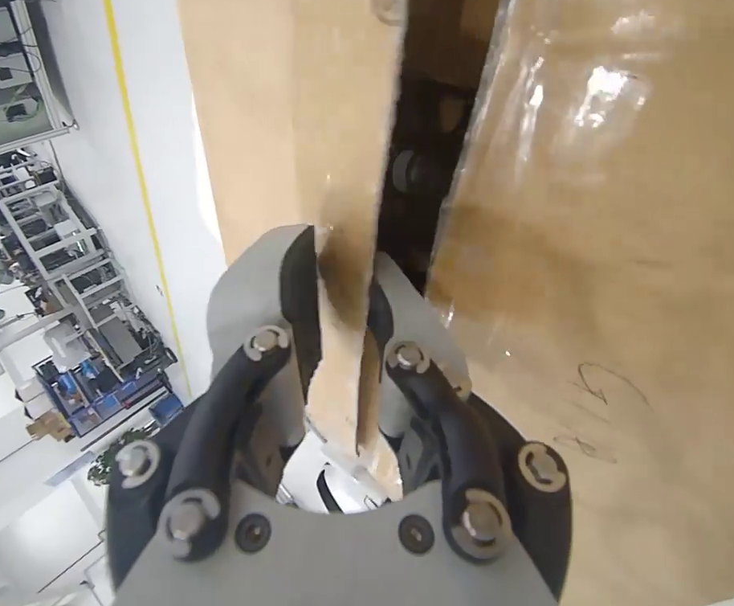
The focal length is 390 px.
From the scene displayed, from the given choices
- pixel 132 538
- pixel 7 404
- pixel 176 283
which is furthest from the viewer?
pixel 7 404

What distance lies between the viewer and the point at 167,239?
2.74 m

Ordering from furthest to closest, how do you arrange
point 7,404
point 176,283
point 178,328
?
point 7,404
point 178,328
point 176,283

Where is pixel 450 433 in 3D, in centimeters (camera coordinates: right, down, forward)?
(1.6, 2.5, 7.8)

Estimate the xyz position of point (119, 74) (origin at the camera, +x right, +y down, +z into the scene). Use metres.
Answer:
(-1.366, -1.254, 1.857)

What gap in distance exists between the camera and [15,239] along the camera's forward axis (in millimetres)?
3955

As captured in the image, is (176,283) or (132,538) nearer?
(132,538)

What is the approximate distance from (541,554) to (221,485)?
0.05m

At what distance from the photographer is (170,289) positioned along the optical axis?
341.5cm

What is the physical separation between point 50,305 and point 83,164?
2.36m

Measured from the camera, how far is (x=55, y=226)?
13.806 ft

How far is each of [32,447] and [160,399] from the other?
71.19 inches

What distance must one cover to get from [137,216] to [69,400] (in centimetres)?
438.2

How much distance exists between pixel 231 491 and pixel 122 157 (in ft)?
10.22

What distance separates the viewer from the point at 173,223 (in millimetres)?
2487

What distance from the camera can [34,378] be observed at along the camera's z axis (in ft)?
17.45

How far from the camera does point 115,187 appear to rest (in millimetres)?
2962

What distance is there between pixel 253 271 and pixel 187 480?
0.186 feet

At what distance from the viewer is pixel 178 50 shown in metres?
1.40

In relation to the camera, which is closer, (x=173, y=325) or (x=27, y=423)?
(x=173, y=325)

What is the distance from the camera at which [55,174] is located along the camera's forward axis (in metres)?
4.26

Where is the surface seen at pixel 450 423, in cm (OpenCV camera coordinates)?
(1.7, 2.4, 8.0)

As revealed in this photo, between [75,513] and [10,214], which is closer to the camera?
[10,214]
